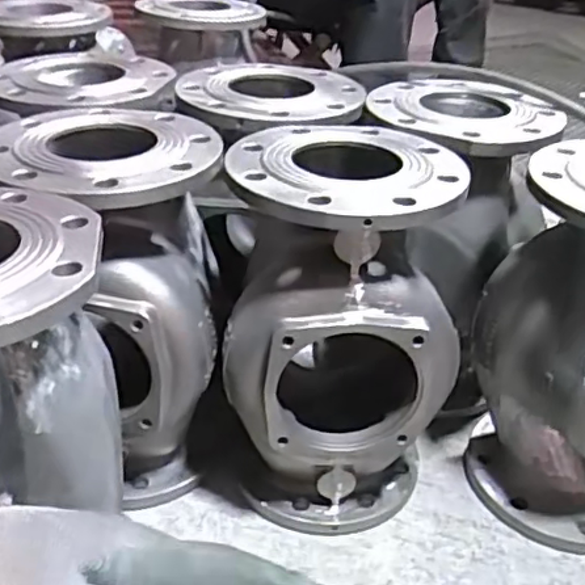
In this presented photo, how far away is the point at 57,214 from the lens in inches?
21.75

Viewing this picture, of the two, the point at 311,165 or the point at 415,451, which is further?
the point at 415,451

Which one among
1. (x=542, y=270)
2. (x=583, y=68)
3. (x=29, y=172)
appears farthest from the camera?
(x=583, y=68)

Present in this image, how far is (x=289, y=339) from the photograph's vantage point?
2.047 ft

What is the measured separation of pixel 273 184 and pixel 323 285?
9.5cm

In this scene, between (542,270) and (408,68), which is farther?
(408,68)

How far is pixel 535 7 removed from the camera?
2.665 m

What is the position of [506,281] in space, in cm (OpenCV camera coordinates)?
(20.9, -1.1, 71.6)

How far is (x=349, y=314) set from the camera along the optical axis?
2.051 ft

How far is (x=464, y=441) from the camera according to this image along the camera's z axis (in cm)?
87.8

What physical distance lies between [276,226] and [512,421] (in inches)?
12.65

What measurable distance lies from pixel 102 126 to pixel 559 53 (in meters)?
1.853

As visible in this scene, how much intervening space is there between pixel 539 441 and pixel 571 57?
5.572 ft

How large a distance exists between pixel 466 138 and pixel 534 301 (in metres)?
0.171

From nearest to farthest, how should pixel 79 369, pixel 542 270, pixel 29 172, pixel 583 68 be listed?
pixel 79 369 → pixel 29 172 → pixel 542 270 → pixel 583 68

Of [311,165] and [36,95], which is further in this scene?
[36,95]

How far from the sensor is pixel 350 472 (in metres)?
0.736

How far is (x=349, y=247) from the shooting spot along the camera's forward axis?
2.026 feet

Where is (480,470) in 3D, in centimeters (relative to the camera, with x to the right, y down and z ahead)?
(20.9, 19.7, 81.7)

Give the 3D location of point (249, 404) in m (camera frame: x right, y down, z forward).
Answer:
(-0.039, 0.103, 0.676)

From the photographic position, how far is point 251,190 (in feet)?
1.979

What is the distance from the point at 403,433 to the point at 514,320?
6.00 inches

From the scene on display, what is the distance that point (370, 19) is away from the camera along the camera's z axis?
1.512 metres
